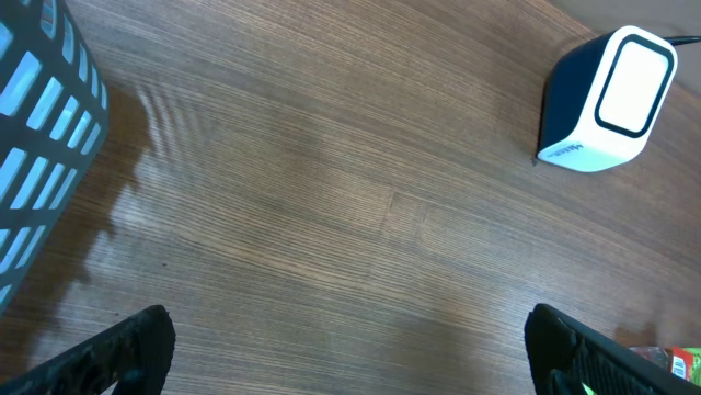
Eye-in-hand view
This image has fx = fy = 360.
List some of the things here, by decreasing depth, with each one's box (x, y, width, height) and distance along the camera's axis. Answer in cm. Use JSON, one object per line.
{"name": "white and blue speaker", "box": [538, 26, 139, 146], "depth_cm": 33.0}
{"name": "gray plastic basket", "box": [0, 0, 108, 314], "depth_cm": 18.5}

